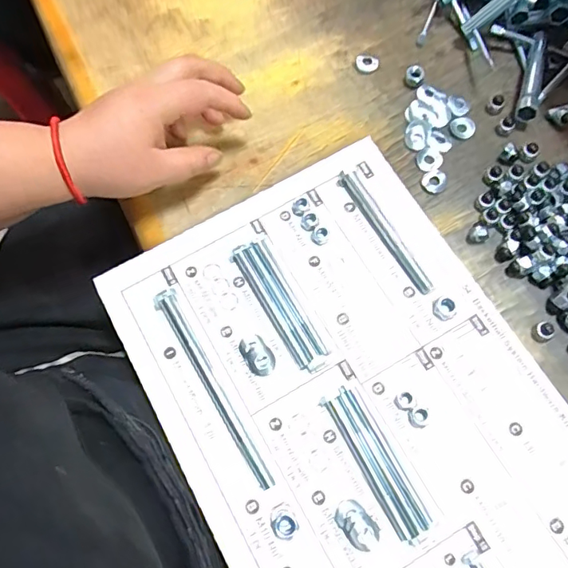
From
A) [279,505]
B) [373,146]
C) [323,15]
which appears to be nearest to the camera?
[279,505]

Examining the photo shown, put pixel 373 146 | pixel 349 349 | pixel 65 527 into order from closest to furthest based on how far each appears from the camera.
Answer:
pixel 65 527, pixel 349 349, pixel 373 146

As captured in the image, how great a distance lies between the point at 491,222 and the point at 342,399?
175 millimetres

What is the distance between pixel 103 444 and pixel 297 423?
0.125 metres

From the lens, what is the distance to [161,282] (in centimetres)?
37.8

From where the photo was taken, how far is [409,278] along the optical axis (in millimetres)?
372

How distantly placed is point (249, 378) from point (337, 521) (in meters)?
0.107

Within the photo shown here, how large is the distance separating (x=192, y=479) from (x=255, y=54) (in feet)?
1.172

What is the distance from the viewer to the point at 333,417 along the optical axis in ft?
1.117

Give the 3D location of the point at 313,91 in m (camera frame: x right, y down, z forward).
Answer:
(0.025, -0.166, 0.439)

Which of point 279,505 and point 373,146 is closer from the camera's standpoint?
point 279,505

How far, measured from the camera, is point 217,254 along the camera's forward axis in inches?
15.07

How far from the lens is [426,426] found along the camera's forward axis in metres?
0.337

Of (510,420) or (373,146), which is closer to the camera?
(510,420)

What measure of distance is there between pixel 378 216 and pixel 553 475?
0.691ft

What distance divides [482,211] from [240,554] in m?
0.294

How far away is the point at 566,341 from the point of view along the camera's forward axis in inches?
14.05

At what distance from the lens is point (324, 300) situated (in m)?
0.371

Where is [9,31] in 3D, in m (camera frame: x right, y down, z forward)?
(-0.475, -0.436, 0.877)

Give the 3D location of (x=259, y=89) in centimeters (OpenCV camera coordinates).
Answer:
(-2.1, -16.7, 43.6)

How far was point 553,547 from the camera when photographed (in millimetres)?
311

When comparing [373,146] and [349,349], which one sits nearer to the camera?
[349,349]

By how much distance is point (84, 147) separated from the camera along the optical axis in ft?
1.113
